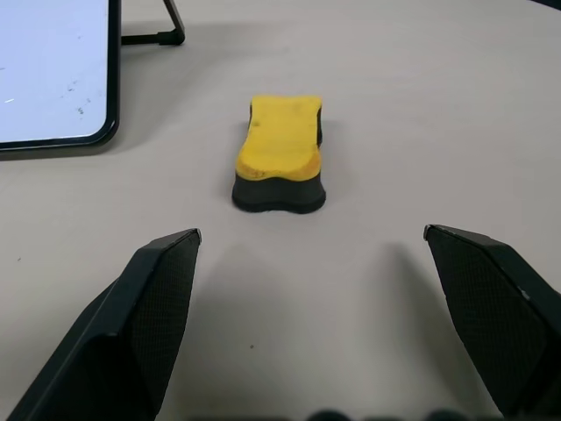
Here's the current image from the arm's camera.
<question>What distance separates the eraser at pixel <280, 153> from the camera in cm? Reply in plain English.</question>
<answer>Depth: 13.0 cm.</answer>
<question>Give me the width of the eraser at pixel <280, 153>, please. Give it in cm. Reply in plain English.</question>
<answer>I'd estimate 3.1 cm.</answer>
